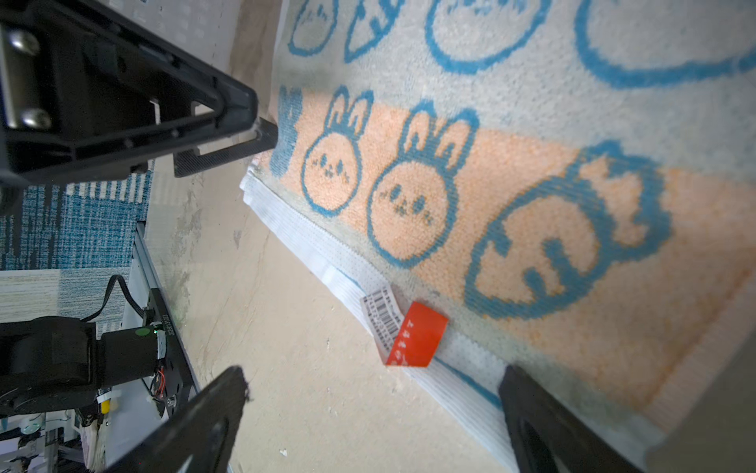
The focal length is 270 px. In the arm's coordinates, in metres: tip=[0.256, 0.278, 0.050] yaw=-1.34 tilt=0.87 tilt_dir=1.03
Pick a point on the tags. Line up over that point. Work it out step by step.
Tags: pixel (409, 332)
Spot straight below the gripper: (400, 368)
Error right in the picture ≈ 0.003 m
Error up in the picture ≈ 0.014 m
Picture right, in the arm's axes = (cos(yaw), sin(yaw)) = (cos(-1.34), sin(-1.34)) = (0.229, -0.973)
Picture up, in the arm's axes = (-sin(yaw), cos(yaw)) = (0.973, 0.229)
Move = error right * picture right + error up * picture up = 0.003 * (0.229, -0.973) + 0.014 * (0.973, 0.229) = (0.014, 0.000) m
Target = tip + move = (0.256, 0.278) + (0.014, 0.000) = (0.270, 0.278) m
Length of the move = sqrt(0.014^2 + 0.000^2) = 0.014 m
Lined up before moving (within 0.02 m)? 0.014 < 0.02, so yes
